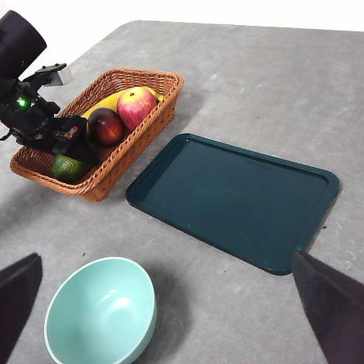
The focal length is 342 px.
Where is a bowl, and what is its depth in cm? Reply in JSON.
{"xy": [100, 315], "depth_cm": 40.1}
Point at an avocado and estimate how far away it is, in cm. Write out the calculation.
Location: (70, 167)
Edges: (51, 164), (83, 174)
Apparent span = √((83 - 51)² + (174 - 164)²) = 34 px
Actual span ≈ 5.2 cm
Depth = focal length · actual span / apparent span = 342 · 5.2 / 34 = 52.3 cm
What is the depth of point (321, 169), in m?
0.458
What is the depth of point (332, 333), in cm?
9.8
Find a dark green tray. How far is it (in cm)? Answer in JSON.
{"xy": [233, 196], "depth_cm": 47.0}
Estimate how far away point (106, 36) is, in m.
1.065
